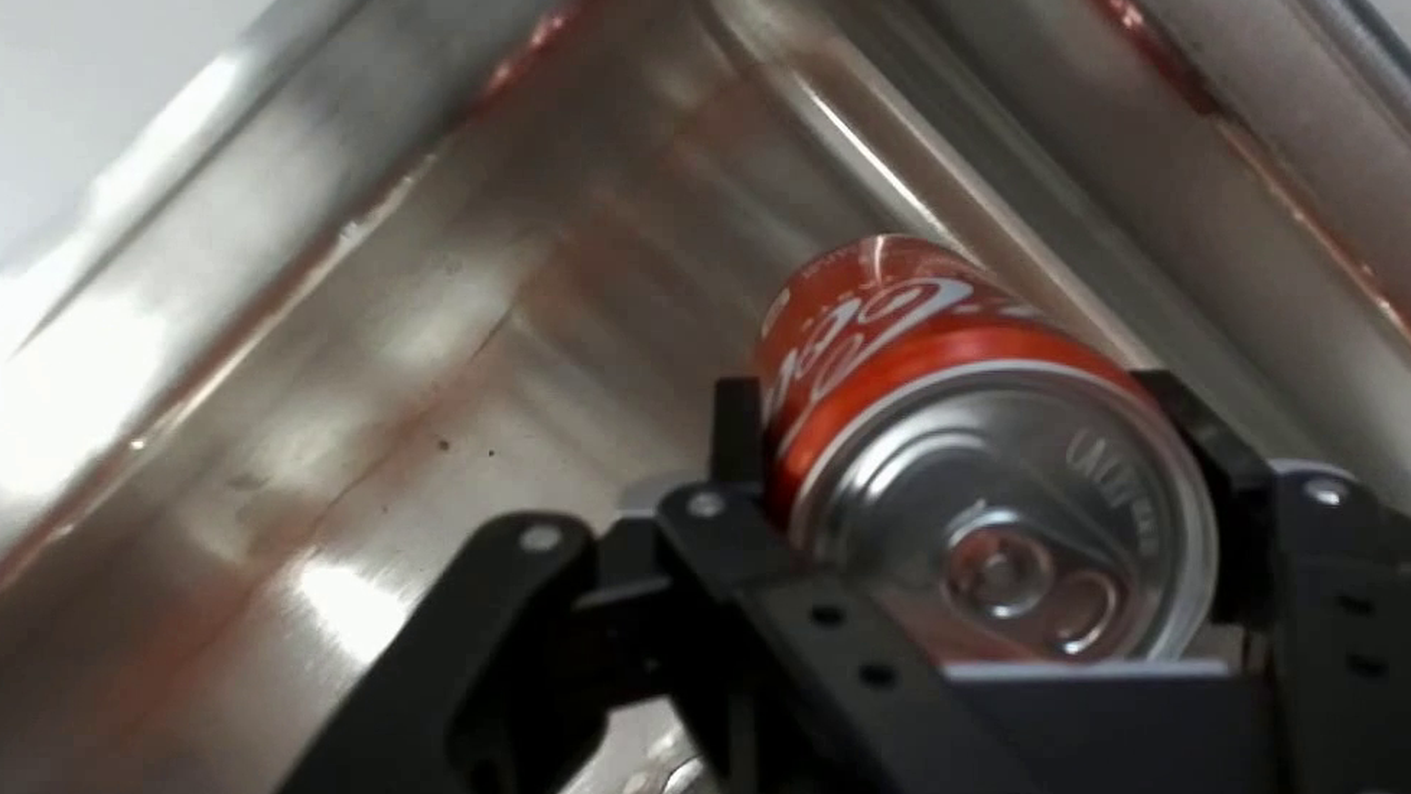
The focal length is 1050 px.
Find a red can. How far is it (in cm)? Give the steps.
Pixel: (1001, 490)
Opposite edges: (900, 592), (1074, 335)
Apparent size = √((1074 − 900)² + (592 − 335)²) = 310 px
Real size ≈ 4.2 cm
Depth = focal length × real size ÷ apparent size = 1050 × 4.2 ÷ 310 = 14.2 cm
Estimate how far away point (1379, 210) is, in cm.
20.2
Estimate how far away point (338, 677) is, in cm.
29.9
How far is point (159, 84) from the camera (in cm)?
17.8
